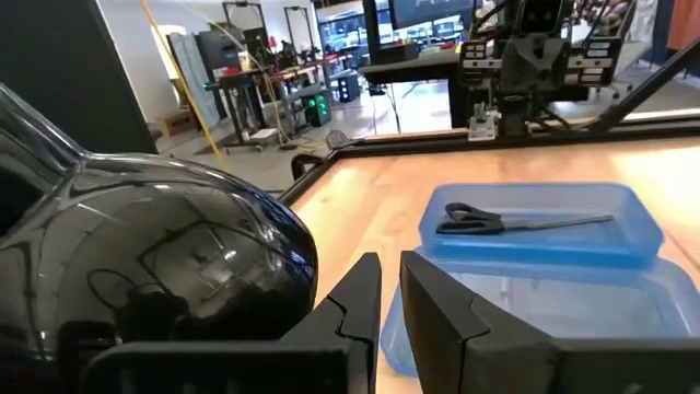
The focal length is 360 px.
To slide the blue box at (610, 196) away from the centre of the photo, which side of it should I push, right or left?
left
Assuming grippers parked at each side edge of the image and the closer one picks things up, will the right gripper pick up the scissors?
yes
